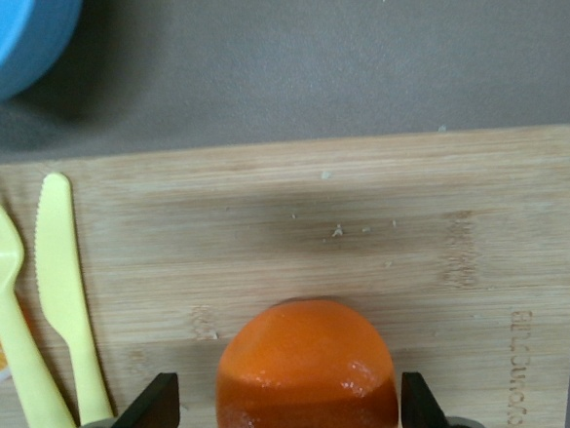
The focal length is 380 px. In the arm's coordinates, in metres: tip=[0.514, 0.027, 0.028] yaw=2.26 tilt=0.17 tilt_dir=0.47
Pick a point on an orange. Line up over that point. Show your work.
Orange: pixel (306, 389)
Going straight down, the gripper lands at: (291, 381)
Offset right in the image ~ 0.009 m
Offset up in the image ~ 0.019 m (measured parallel to the ground, though from here the point appears below the landing spot)
Image right, in the arm's axes = (cos(yaw), sin(yaw)) = (cos(2.26), sin(2.26)) = (-0.636, 0.772)
Image up, in the arm's axes = (-sin(yaw), cos(yaw)) = (-0.772, -0.636)
Move = offset right * image right + offset up * image up = 0.009 * (-0.636, 0.772) + 0.019 * (-0.772, -0.636) = (-0.020, -0.005) m
Goal = tip + move = (0.514, 0.027) + (-0.020, -0.005) = (0.494, 0.022) m
Distance to move = sqrt((-0.020)**2 + (-0.005)**2) = 0.021 m
Lined up already (within 0.02 m)? 0.021 >= 0.02, so no
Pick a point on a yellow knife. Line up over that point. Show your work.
Yellow knife: pixel (59, 280)
Going straight down, the gripper lands at: (291, 381)
Offset right in the image ~ -0.109 m
Offset up in the image ~ 0.041 m
Image right, in the arm's axes = (cos(yaw), sin(yaw)) = (cos(2.26), sin(2.26)) = (-0.636, 0.772)
Image up, in the arm's axes = (-sin(yaw), cos(yaw)) = (-0.772, -0.636)
Move = offset right * image right + offset up * image up = -0.109 * (-0.636, 0.772) + 0.041 * (-0.772, -0.636) = (0.038, -0.110) m
Goal = tip + move = (0.514, 0.027) + (0.038, -0.110) = (0.552, -0.083) m
Distance to move = sqrt(0.038**2 + (-0.110)**2) = 0.116 m
Lined up already (within 0.02 m)? 0.116 >= 0.02, so no
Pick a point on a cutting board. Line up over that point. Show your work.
Cutting board: pixel (444, 234)
Going straight down, the gripper lands at: (291, 381)
Offset right in the image ~ 0.070 m
Offset up in the image ~ 0.059 m
Image right, in the arm's axes = (cos(yaw), sin(yaw)) = (cos(2.26), sin(2.26)) = (-0.636, 0.772)
Image up, in the arm's axes = (-sin(yaw), cos(yaw)) = (-0.772, -0.636)
Move = offset right * image right + offset up * image up = 0.070 * (-0.636, 0.772) + 0.059 * (-0.772, -0.636) = (-0.090, 0.017) m
Goal = tip + move = (0.514, 0.027) + (-0.090, 0.017) = (0.424, 0.044) m
Distance to move = sqrt((-0.090)**2 + 0.017**2) = 0.092 m
Lined up already (within 0.02 m)? 0.092 >= 0.02, so no
